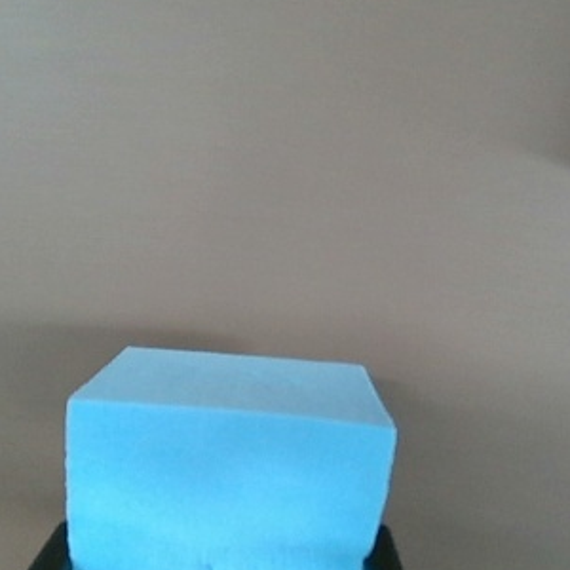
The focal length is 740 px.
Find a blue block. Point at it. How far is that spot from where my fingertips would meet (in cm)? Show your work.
Where the fingertips would meet: at (228, 561), depth ~ 16.4 cm
Blue block: at (230, 475), depth ~ 13.4 cm
Ahead = object depth - fingertip depth = 13.4 - 16.4 = -3.0 cm
Right of the fingertips ~ 0.2 cm
Down from the fingertips ~ -2.7 cm
Distance = sqrt(ahead**2 + right**2 + down**2) = sqrt((-3.0)**2 + 0.2**2 + (-2.7)**2) = 4.0 cm
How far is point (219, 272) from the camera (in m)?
0.23
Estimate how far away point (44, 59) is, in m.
0.22
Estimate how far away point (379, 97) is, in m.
0.23
